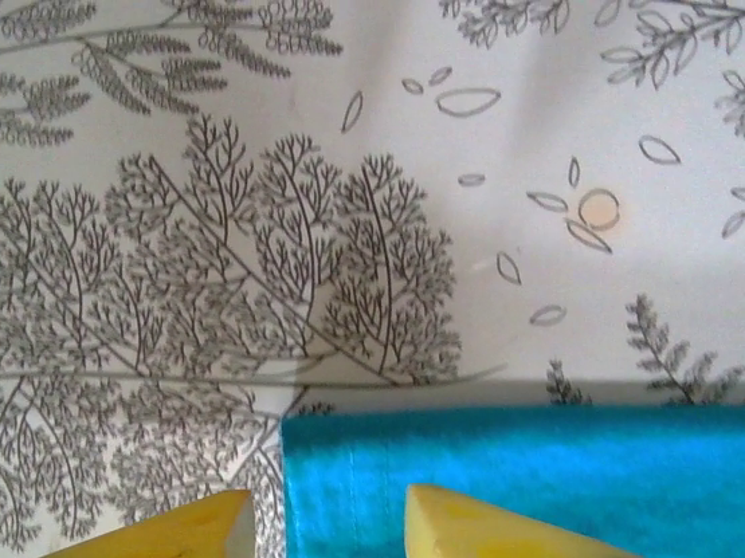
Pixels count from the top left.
- Horizontally in the photo, is the path from the fabric near (185,224) to the blue cloth near (647,482) to the right or to the left?
- Right
- which way does the blue cloth near (647,482) move in the image to get to the fabric near (185,224), up or down?
- Up
